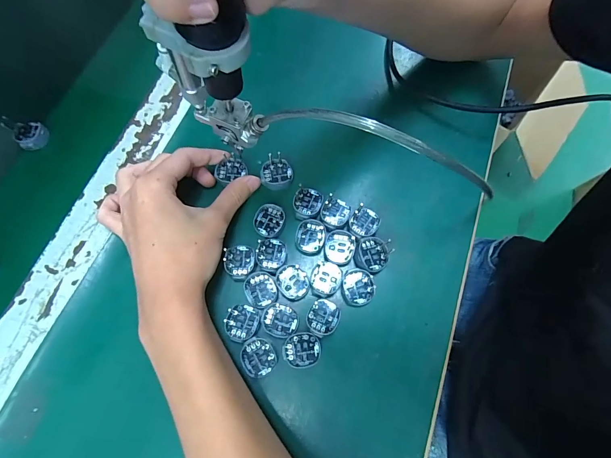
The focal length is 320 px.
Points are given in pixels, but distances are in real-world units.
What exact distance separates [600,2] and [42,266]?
45.7 centimetres

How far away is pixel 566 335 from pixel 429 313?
0.096m

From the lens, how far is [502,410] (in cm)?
32.7

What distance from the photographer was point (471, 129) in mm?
312

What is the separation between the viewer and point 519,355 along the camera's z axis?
30.0 centimetres

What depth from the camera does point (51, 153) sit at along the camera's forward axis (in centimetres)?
33.9

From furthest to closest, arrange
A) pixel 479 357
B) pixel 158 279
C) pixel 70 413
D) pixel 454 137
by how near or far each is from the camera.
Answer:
pixel 479 357, pixel 454 137, pixel 70 413, pixel 158 279

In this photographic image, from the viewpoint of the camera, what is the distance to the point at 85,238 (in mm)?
281

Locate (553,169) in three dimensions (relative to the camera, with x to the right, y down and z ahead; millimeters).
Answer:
(847, -201, 1098)

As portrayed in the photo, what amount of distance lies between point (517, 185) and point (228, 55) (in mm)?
1265

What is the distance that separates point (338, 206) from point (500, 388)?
256 mm

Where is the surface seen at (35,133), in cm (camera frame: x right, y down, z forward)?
(-26.8, -9.5, 32.0)

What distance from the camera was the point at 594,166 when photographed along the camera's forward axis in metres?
1.049

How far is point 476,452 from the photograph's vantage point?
0.367 meters

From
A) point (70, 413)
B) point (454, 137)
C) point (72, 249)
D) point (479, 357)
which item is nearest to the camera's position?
point (70, 413)

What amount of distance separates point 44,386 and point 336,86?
14.47 inches

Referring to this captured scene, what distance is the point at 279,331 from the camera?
0.247 metres

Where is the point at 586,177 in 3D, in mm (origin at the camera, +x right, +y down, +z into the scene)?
(933, -169, 1070)

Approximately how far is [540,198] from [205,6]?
1330 mm

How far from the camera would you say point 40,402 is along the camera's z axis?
0.234 meters

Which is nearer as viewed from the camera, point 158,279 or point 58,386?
point 158,279

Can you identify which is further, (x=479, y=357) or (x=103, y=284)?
(x=479, y=357)

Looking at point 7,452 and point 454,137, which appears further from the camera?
point 454,137
